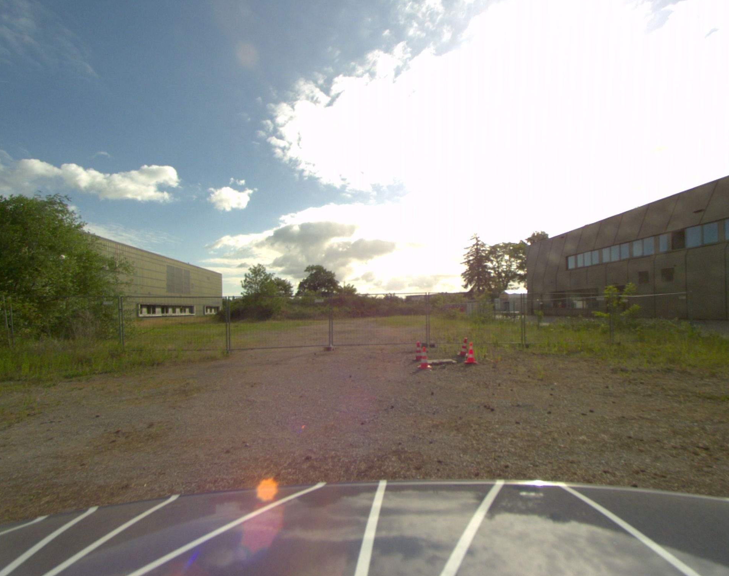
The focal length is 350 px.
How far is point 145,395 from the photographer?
720 cm

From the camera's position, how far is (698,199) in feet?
81.2

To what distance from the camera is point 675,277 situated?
26344mm

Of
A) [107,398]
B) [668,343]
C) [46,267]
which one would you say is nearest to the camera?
[107,398]

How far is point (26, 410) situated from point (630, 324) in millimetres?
20286

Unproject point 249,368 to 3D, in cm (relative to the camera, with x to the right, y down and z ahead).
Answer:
(-322, 229, 986)

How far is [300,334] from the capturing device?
66.8ft

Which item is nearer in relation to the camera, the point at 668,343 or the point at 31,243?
the point at 668,343

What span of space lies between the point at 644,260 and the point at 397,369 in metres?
31.9

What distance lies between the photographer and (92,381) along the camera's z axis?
776cm

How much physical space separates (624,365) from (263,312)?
148 feet

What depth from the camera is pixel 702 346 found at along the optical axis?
9839 mm

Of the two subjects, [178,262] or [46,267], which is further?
[178,262]

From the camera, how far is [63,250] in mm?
14698

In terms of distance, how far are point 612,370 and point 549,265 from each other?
40032 mm

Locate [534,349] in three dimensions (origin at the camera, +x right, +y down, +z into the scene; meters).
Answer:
(6.15, 2.22, 12.04)

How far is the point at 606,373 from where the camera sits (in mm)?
7991

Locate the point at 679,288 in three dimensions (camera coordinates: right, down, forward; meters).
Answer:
(24.92, 0.07, 25.95)

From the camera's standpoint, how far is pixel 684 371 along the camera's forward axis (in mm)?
8043

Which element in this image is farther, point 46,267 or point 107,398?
point 46,267

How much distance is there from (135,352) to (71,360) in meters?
2.07

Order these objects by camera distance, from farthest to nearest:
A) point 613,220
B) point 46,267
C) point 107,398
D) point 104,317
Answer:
point 613,220, point 104,317, point 46,267, point 107,398

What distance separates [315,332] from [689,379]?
19.3m
